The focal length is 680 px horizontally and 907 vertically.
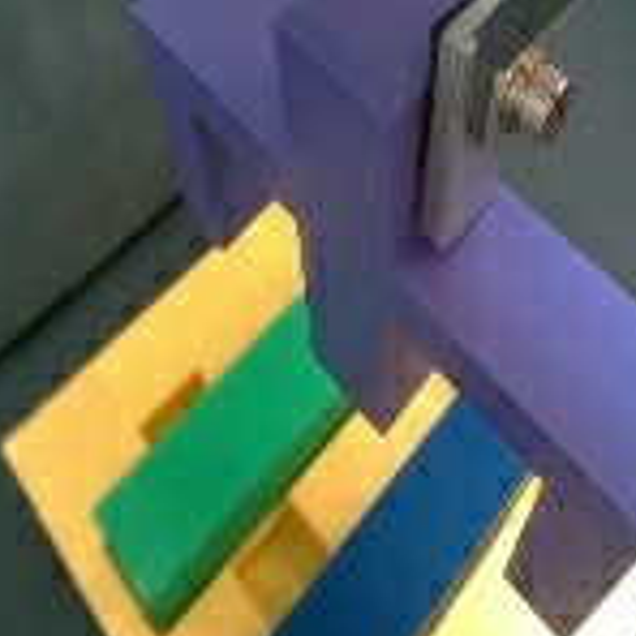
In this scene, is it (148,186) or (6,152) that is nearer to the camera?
(6,152)

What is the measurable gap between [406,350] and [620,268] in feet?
0.943

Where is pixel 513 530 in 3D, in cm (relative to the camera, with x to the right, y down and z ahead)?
(8.4, 6.8, 28.7)

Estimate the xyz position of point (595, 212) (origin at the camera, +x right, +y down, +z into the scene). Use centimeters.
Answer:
(17.9, -5.1, 42.5)

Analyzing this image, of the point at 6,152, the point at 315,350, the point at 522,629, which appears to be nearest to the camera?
the point at 315,350

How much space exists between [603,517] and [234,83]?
0.112m

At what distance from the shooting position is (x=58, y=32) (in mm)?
374

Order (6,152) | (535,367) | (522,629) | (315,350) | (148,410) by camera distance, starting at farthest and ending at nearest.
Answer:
(6,152) > (148,410) > (522,629) > (315,350) > (535,367)

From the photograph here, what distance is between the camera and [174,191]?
418 millimetres

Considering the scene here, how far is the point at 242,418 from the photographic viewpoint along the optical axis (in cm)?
27.8

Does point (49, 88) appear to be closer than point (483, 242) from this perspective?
No

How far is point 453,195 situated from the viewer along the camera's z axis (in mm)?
127

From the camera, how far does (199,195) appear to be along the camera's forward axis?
0.218 meters

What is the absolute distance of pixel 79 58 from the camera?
1.252 feet

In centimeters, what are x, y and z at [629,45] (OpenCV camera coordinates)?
(23.5, -15.5, 49.0)

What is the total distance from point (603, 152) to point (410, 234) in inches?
14.18

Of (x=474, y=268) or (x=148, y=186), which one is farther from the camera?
(x=148, y=186)

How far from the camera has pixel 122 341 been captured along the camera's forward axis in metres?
0.323

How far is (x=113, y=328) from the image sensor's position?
390 mm

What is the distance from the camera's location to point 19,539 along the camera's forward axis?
0.340 metres

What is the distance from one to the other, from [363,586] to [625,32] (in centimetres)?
40.6

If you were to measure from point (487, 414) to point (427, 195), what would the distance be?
0.122 ft

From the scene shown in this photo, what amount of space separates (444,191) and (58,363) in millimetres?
307
